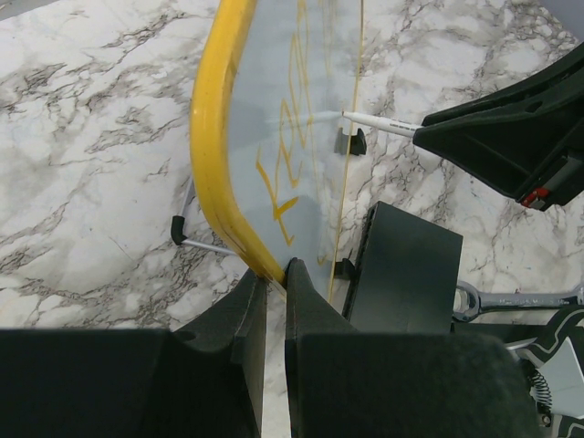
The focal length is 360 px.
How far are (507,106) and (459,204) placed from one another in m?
0.209

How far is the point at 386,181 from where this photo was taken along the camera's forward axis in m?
0.399

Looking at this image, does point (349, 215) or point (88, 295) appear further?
point (349, 215)

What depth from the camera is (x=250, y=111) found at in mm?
88

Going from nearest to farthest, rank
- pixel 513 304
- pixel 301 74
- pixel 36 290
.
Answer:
pixel 301 74 < pixel 36 290 < pixel 513 304

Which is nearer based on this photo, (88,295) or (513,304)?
(88,295)

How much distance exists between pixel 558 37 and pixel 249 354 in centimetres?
73.8

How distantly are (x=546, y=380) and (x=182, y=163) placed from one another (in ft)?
1.255

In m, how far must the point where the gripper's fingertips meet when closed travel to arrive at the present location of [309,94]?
0.075

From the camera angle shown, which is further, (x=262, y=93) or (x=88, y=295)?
(x=88, y=295)

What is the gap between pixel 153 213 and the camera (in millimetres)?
324

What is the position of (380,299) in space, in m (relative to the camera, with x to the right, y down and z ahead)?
(0.078, 0.069, 0.326)

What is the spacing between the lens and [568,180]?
0.697 feet

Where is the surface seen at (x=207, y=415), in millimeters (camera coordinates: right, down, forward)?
(-12, 27, 49)

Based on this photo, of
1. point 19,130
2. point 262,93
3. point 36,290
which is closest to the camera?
point 262,93

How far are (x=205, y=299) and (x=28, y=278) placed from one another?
140mm

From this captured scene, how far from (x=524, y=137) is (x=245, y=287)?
20.4 centimetres

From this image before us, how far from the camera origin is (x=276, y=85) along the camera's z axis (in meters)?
0.105

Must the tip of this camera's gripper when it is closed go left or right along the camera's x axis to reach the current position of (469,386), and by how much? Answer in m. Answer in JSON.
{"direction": "right", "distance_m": 0.022}

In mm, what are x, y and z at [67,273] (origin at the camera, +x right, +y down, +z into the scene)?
(-187, 41, 291)

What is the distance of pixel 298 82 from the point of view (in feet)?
0.428

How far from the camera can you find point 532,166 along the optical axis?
225 millimetres

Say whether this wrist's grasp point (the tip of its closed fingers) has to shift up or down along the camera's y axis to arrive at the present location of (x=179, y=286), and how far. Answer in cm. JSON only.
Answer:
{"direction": "down", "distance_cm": 3.6}

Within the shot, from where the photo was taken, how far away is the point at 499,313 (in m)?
0.379

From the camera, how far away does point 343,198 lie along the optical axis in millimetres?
371

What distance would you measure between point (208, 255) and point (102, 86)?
20.1 centimetres

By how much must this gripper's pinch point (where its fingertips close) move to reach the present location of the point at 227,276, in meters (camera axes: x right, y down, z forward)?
(-0.054, 0.029, 0.174)
